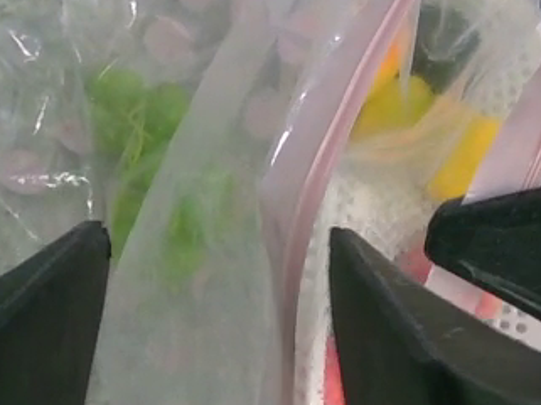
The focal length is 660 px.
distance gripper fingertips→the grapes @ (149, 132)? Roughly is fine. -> 10 inches
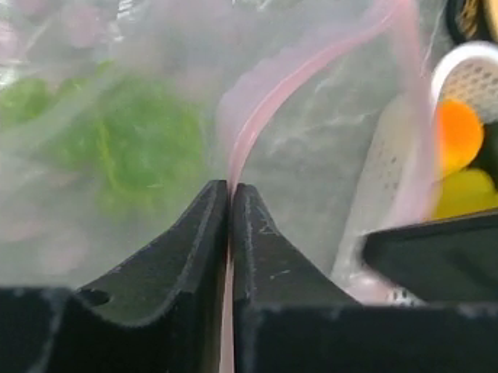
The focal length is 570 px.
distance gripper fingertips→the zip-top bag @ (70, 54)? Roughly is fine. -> 10 inches
